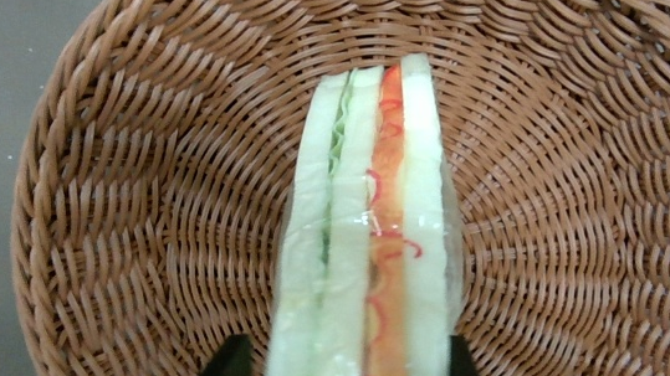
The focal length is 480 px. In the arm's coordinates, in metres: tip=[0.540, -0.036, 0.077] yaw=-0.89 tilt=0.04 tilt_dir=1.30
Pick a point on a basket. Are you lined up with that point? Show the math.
Basket: pixel (630, 207)
Going straight down, the gripper lands at: (349, 355)
Error right in the picture: about 0.122 m
Error up in the picture: about 0.039 m
Picture right, in the arm's axes = (cos(yaw), sin(yaw)) = (cos(-0.89), sin(-0.89)) = (0.629, -0.777)
Picture up, in the arm's axes = (-sin(yaw), cos(yaw)) = (0.777, 0.629)
Move = error right * picture right + error up * picture up = 0.122 * (0.629, -0.777) + 0.039 * (0.777, 0.629) = (0.107, -0.070) m
New position = tip + move = (0.540, -0.036) + (0.107, -0.070) = (0.647, -0.106) m
Length of the move = sqrt(0.107^2 + (-0.070)^2) = 0.128 m
Lined up (within 0.02 m)? 0.128 >= 0.02, so no
